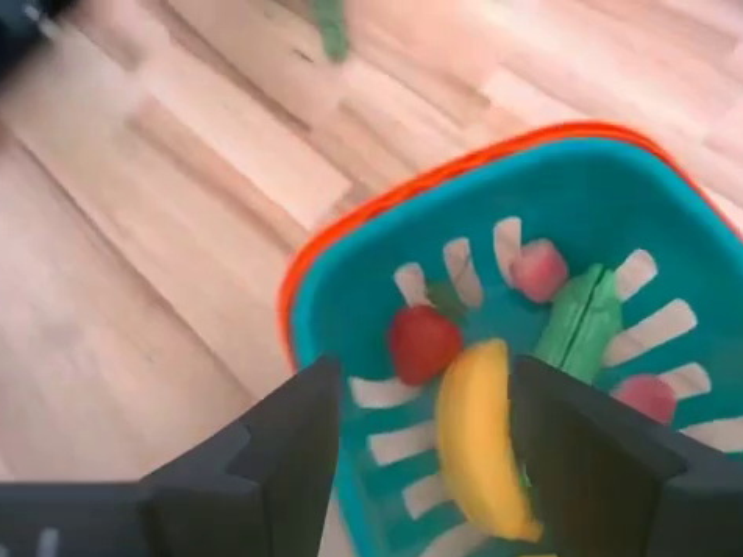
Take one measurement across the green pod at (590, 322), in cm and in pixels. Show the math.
True size ≈ 3.2 cm
Edge pixels: (553, 304), (615, 335)
Apparent size = √((615 − 553)² + (335 − 304)²) = 69 px
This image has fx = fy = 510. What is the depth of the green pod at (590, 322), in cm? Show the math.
Distance = focal length × true size ÷ apparent size = 510 × 3.2 ÷ 69 = 23.7 cm
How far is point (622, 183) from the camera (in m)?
0.198
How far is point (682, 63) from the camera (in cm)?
29.9
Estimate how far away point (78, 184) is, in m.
0.364
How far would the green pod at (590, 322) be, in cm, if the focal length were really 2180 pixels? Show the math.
Distance = focal length × true size ÷ apparent size = 2180 × 3.2 ÷ 69 = 101.1 cm
